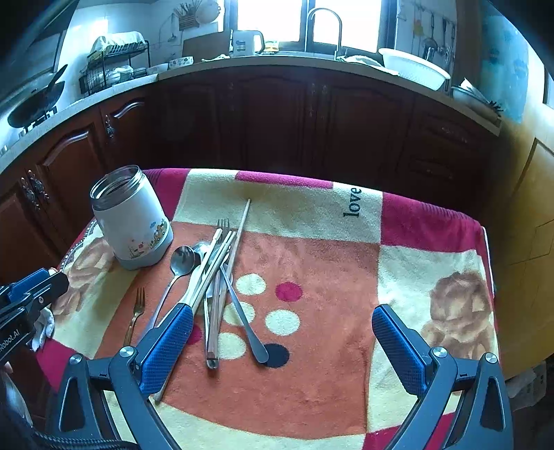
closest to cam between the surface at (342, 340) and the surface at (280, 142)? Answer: The surface at (342, 340), I think.
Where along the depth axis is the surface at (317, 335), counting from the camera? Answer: 22.3 cm.
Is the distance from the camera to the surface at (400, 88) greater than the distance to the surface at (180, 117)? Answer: Nope.
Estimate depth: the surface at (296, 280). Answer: I'd estimate 27.3 cm.
